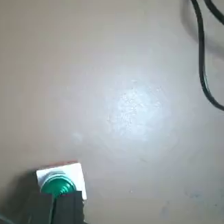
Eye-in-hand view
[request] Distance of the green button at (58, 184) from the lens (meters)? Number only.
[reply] 0.18
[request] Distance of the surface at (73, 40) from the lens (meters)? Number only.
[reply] 0.26
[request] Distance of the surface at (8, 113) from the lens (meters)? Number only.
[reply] 0.25
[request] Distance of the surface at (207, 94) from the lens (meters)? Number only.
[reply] 0.28
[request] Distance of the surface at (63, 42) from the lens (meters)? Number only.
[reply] 0.26
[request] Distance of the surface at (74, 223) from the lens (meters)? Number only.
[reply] 0.11
